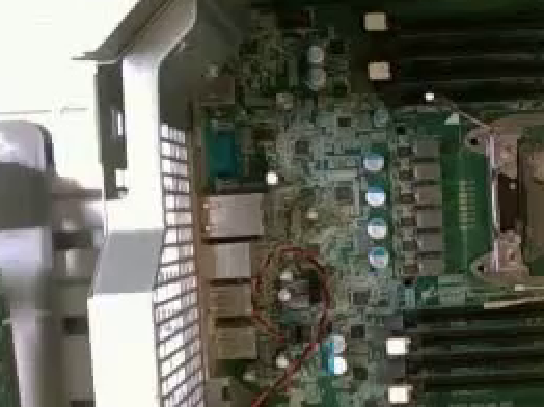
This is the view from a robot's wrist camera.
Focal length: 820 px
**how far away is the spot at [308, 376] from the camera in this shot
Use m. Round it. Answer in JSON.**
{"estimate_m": 0.36}

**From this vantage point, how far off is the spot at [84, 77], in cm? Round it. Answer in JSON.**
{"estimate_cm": 39}

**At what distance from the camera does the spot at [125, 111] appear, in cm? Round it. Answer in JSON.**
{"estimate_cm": 23}

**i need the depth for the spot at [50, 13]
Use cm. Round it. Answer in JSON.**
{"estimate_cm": 40}

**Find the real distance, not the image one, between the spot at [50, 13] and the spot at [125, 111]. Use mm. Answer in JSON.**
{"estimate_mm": 185}

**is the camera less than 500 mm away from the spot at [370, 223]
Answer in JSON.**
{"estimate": true}

